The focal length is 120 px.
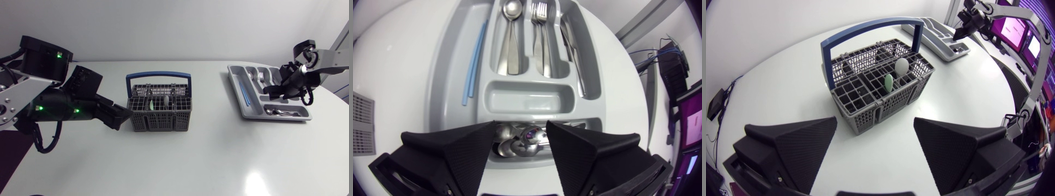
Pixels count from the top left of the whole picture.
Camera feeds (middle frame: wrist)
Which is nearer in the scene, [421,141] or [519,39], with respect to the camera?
[421,141]

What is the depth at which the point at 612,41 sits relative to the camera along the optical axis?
305 millimetres

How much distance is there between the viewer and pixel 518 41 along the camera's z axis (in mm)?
225

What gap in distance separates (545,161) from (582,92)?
0.478 feet

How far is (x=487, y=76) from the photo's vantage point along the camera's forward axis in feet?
0.508

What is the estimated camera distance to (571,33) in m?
0.259

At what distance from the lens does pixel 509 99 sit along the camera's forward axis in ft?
0.609

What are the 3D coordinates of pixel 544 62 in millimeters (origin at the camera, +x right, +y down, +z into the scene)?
(41, -55, 226)

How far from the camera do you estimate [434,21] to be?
0.218m

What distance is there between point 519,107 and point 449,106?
0.380ft

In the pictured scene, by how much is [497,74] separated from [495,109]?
51 millimetres

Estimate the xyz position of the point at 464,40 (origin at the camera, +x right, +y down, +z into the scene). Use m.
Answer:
(-0.116, -0.104, 0.215)

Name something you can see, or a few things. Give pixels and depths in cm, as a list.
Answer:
- blue stick (473, 61): 20.0 cm
- spoon (511, 32): 23.0 cm
- drawer organizer (530, 98): 19.2 cm

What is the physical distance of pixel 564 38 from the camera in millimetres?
250

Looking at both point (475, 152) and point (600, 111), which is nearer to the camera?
point (475, 152)

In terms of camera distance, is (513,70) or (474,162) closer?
(474,162)

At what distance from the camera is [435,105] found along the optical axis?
0.148 meters

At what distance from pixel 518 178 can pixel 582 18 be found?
0.347m
